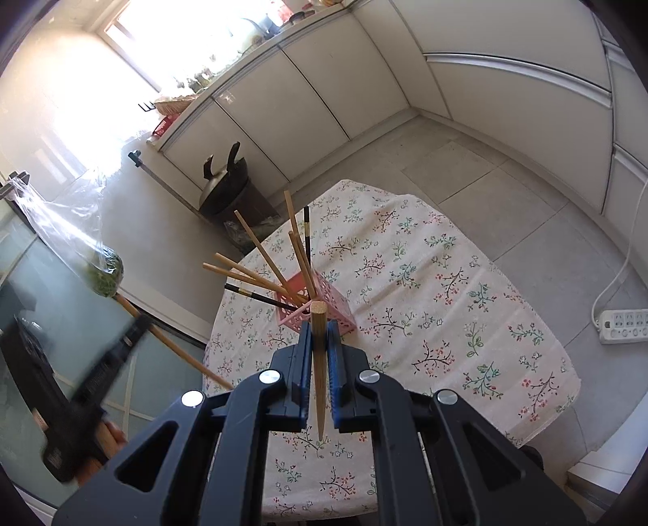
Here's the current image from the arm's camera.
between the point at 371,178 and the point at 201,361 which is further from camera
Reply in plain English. That would be the point at 371,178.
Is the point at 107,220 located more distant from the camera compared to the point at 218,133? no
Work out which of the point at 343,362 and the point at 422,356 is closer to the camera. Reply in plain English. The point at 343,362, by the look of it.
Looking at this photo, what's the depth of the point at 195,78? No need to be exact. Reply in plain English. Somewhere near 1186 mm.
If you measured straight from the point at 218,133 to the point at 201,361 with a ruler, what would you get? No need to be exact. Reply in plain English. Around 1036 mm, point to point.
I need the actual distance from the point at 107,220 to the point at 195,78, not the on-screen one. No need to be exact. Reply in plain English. Roughly 1307 mm in a straight line.
